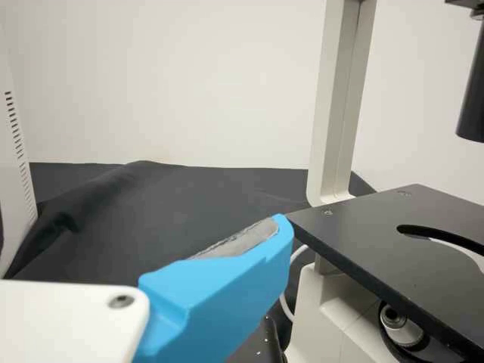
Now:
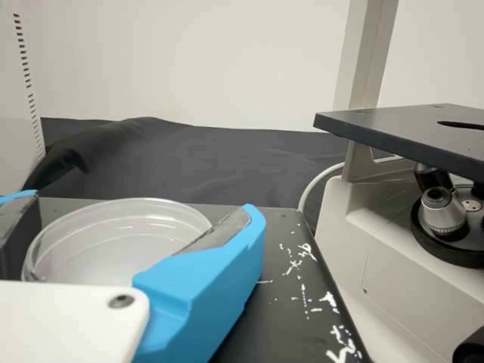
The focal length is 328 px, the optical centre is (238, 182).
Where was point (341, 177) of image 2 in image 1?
[313, 268]
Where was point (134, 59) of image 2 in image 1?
[126, 104]
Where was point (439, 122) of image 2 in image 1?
[398, 229]
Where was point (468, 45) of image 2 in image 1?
[448, 83]
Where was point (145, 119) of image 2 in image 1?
[138, 162]
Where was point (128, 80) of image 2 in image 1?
[121, 124]
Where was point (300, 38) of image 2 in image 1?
[286, 81]
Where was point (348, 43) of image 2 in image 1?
[314, 138]
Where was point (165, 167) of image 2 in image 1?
[156, 220]
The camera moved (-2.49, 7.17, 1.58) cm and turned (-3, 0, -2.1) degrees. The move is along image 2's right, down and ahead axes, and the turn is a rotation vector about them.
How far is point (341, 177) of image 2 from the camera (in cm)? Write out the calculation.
Match in image 1: (313, 268)
Lens distortion: small
Without the rotation = (313, 268) rotated by (3, 0, 2.1) degrees = (309, 253)
Parallax in y = 253 - 177 = 76 px
Pixels from centre = 253 - 182 = 71 px
Depth = (focal length * move down - pixels from centre * move ahead) / parallax = (328 * 7.17 - 71 * 1.58) / 76 = (2351.76 - 112.18) / 76 = 2239.58 / 76 = 29.5 cm
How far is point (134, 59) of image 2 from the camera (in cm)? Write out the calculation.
Match in image 1: (126, 104)
Lens distortion: small
Without the rotation = (126, 104) rotated by (3, 0, 2.1) degrees = (128, 81)
Parallax in y = 81 - 59 = 22 px
Pixels from centre = 81 - 182 = -101 px
Depth = (focal length * move down - pixels from centre * move ahead) / parallax = (328 * 7.17 - (-101) * 1.58) / 22 = (2351.76 - (-159.58)) / 22 = 2511.34 / 22 = 114.2 cm
